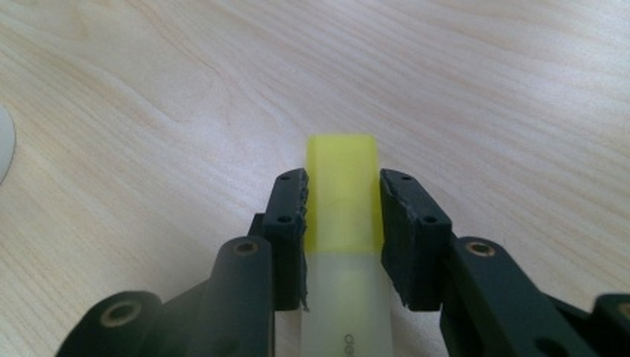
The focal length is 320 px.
[INFO] range to point (78,140): 12.8 centimetres
[INFO] Euclidean point (522,109)–point (159,256): 15.0 centimetres
[INFO] the yellow-capped marker range from camera: 9.4 centimetres
